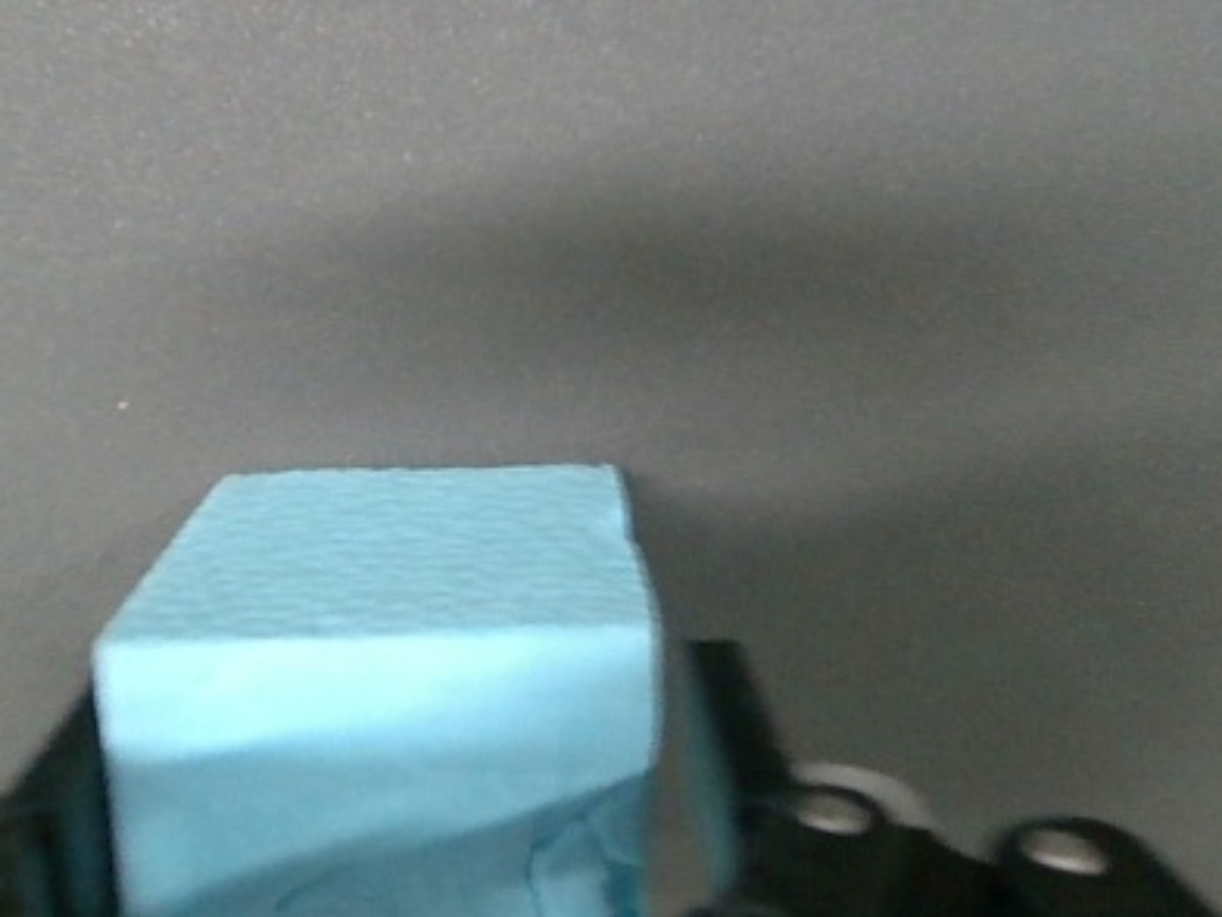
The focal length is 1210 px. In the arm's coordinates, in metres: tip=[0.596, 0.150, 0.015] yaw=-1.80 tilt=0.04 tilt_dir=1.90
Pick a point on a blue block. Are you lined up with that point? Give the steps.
Blue block: at (381, 728)
Spot straight below the gripper: (432, 748)
Gap right in the image ~ 0.000 m
Gap up in the image ~ 0.025 m
Image right, in the arm's axes = (cos(yaw), sin(yaw)) = (cos(-1.80), sin(-1.80)) = (-0.227, -0.974)
Image up, in the arm's axes = (-sin(yaw), cos(yaw)) = (0.974, -0.227)
Move = gap right * image right + gap up * image up = 0.000 * (-0.227, -0.974) + 0.025 * (0.974, -0.227) = (0.024, -0.006) m
New position = tip + move = (0.596, 0.150) + (0.024, -0.006) = (0.620, 0.144) m
Distance to move = sqrt(0.024**2 + (-0.006)**2) = 0.025 m
Lined up (within 0.02 m)? 0.025 >= 0.02, so no
